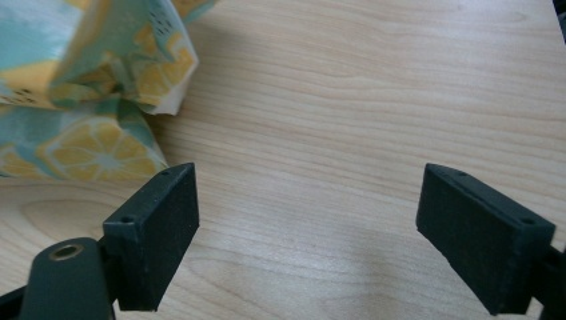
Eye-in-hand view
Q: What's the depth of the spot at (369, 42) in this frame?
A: 7.7 inches
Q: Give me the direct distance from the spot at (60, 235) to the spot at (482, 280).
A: 6.5 inches
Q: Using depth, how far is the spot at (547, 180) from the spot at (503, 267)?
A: 4.4 inches
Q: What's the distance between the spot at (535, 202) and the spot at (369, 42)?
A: 5.2 inches
